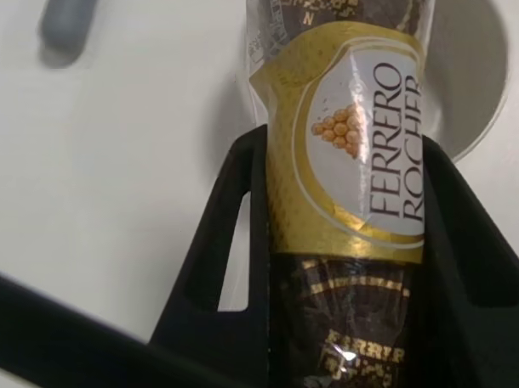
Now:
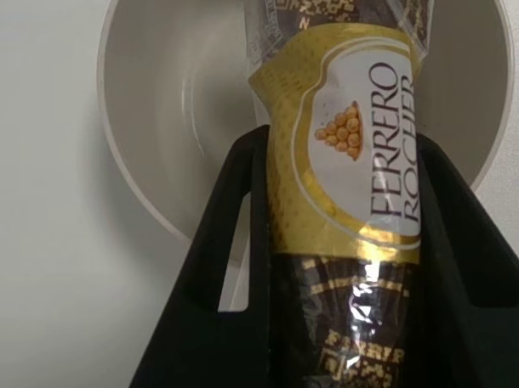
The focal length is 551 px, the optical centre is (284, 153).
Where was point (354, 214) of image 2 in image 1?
moved
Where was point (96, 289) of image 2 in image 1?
[159, 261]
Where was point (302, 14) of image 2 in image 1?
moved
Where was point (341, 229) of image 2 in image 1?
moved
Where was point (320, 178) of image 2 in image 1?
moved
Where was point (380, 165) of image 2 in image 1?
moved
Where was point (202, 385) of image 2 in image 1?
on the gripper
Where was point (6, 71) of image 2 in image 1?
[107, 96]
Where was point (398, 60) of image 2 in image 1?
moved
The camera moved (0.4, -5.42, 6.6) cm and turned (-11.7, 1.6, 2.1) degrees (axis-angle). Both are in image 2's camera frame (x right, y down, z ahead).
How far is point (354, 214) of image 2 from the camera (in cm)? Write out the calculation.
Match in image 1: it moved, so can't triangulate
Estimated depth ≈ 8.5 cm
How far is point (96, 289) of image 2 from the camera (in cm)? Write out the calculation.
Match in image 1: (159, 261)
Lens distortion: small
Corrected for the turn = (159, 261) rotated by (11.7, -1.6, -2.1) degrees = (147, 152)
Disparity in y = 152 - 289 = -137 px
Pixels from centre = 152 - 153 = -1 px
Depth = (focal length · move down - pixels from centre · move ahead) / disparity = (551 · (-5.42) - (-1) · 6.6) / (-137) = (-2986.42 - (-6.6)) / (-137) = -2979.82 / (-137) = 21.8 cm
